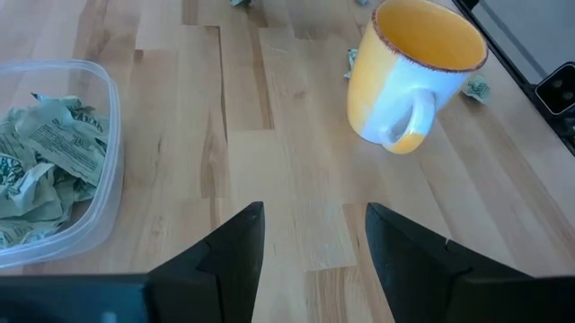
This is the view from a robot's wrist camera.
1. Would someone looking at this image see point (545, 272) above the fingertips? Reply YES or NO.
NO
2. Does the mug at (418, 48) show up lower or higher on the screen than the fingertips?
higher
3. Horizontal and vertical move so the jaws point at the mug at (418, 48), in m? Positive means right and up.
0.101, 0.065
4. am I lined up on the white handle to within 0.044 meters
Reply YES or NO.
NO
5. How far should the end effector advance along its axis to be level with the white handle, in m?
0.102
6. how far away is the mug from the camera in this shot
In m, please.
0.252
